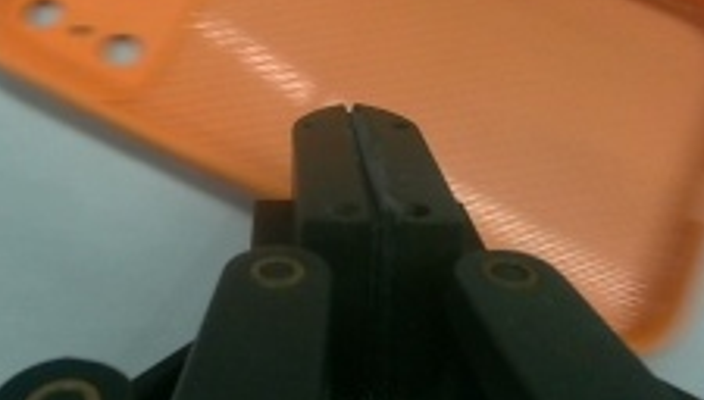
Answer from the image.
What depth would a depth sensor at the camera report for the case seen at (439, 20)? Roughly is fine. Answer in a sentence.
I'd say 14 cm.
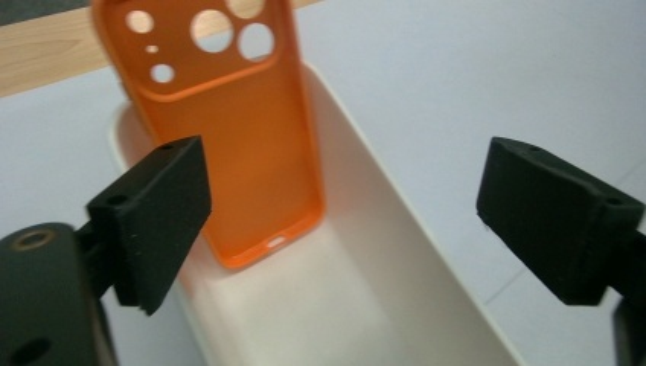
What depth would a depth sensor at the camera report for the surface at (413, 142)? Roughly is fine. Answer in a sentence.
I'd say 27 cm.
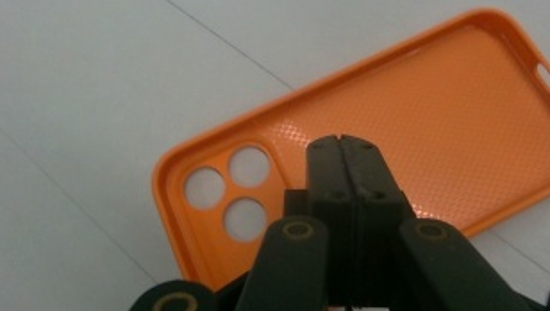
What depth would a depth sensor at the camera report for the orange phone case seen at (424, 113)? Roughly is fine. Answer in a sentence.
I'd say 15 cm.
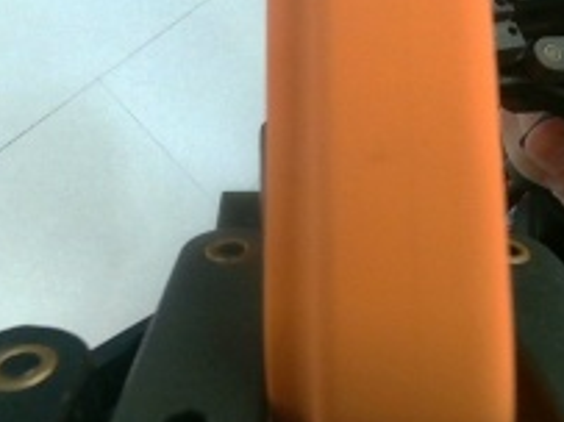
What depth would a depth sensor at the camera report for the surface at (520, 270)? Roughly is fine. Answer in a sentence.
I'd say 8 cm.
